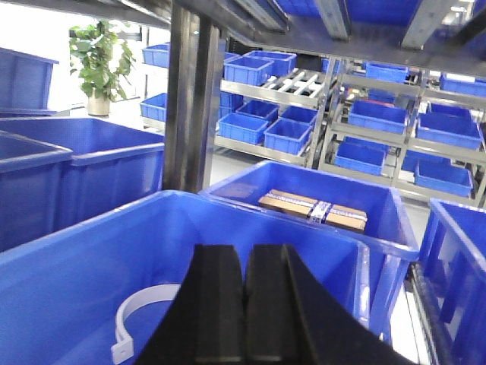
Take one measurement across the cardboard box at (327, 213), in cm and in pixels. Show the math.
Real span: about 25.0 cm
Opposite edges: (262, 197), (365, 223)
Span in pixels = sqrt((365 - 262)^2 + (223 - 197)^2) = 106 px
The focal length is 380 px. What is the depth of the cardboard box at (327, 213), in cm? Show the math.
Distance = focal length * real span / span in pixels = 380 * 25.0 / 106 = 89.6 cm
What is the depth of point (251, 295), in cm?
9.2
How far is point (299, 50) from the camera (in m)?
0.88
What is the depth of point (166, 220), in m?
0.60
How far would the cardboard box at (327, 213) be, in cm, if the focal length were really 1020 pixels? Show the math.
Distance = focal length * real span / span in pixels = 1020 * 25.0 / 106 = 240.6 cm
